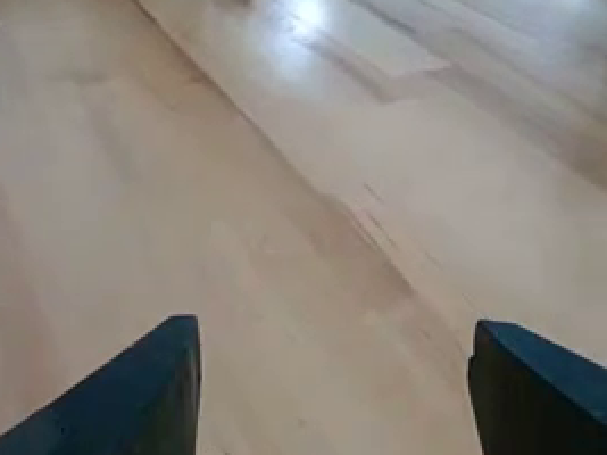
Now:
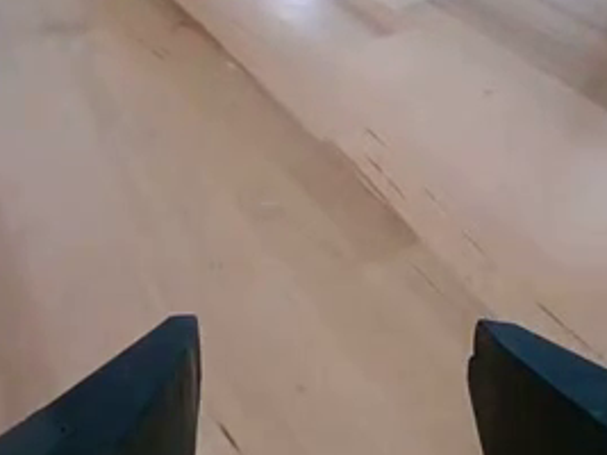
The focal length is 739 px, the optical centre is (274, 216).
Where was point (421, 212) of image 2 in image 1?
[417, 268]
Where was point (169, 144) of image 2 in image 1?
[181, 191]
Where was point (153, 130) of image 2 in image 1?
[167, 177]
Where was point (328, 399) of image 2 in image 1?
[327, 434]
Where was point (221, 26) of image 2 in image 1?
[233, 84]
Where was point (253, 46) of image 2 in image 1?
[263, 105]
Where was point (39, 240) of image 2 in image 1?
[57, 273]
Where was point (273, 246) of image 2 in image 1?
[279, 292]
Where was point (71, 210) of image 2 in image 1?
[88, 247]
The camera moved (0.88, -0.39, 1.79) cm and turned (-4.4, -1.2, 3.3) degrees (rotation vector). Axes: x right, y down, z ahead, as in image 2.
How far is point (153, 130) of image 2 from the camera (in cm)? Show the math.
Same point in image 1: (167, 177)
Lens distortion: small
Corrected for the turn = (167, 177) rotated by (4.4, 1.2, -3.3) degrees = (178, 126)
Shift in x = 178 − 153 = 25 px
Pixels from centre = 178 − 274 = -96 px
Depth = (focal length × move right − pixels from centre × move ahead) / shift = (739 × 0.88 − (-96) × 1.79) / 25 = (650.32 − (-171.84)) / 25 = 822.16 / 25 = 32.9 cm
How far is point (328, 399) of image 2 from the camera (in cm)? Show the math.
Same point in image 1: (327, 434)
Lens distortion: small
Corrected for the turn = (327, 434) rotated by (4.4, 1.2, -3.3) degrees = (352, 370)
Shift in y = 370 − 399 = -29 px
Pixels from centre = 370 − 216 = 154 px
Depth = (focal length × move down − pixels from centre × move ahead) / shift = (739 × (-0.39) − 154 × 1.79) / (-29) = (-288.21 − 275.66) / (-29) = -563.87 / (-29) = 19.4 cm
